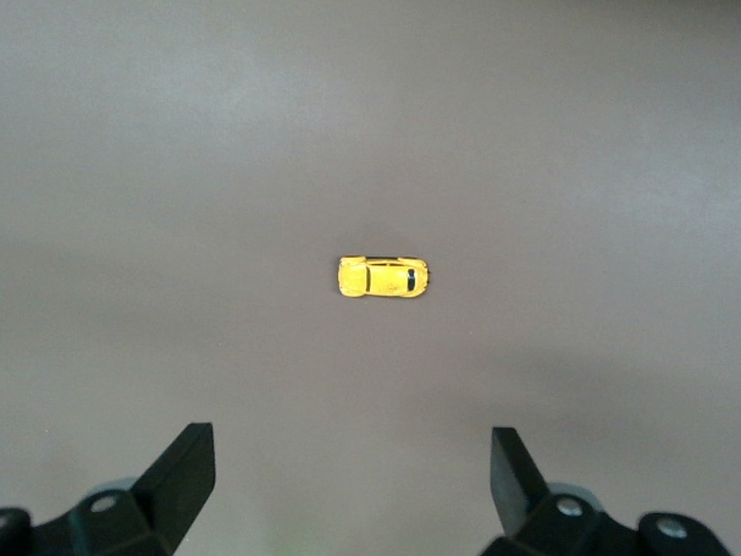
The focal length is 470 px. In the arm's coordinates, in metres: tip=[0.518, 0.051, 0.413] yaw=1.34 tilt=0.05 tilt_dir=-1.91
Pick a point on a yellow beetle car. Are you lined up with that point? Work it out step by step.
Yellow beetle car: pixel (377, 275)
Spot straight below the gripper: (390, 279)
Offset right in the picture ≈ -0.014 m
Offset up in the picture ≈ 0.005 m
Picture right, in the arm's axes = (cos(yaw), sin(yaw)) = (cos(1.34), sin(1.34)) = (0.229, 0.973)
Picture up, in the arm's axes = (-sin(yaw), cos(yaw)) = (-0.973, 0.229)
Move = offset right × picture right + offset up × picture up = -0.014 × (0.229, 0.973) + 0.005 × (-0.973, 0.229) = (-0.008, -0.012) m
Target = tip + move = (0.518, 0.051) + (-0.008, -0.012) = (0.510, 0.039) m
Length of the move = √((-0.008)² + (-0.012)²) = 0.014 m
Lined up (within 0.02 m)? 0.014 < 0.02, so yes
